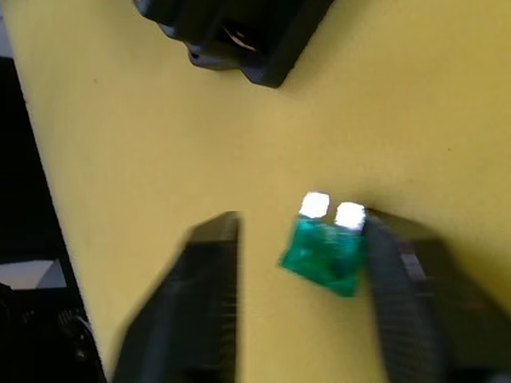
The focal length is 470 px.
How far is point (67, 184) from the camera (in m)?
0.211
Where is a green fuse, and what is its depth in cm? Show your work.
Pixel: (323, 253)
Opposite edges: (315, 282), (345, 203)
Apparent size = sqrt((345 - 315)**2 + (282 - 203)**2) = 85 px
True size ~ 1.8 cm
Depth = focal length * true size / apparent size = 470 * 1.8 / 85 = 10.0 cm
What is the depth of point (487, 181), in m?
0.085
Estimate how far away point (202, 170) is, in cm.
14.0
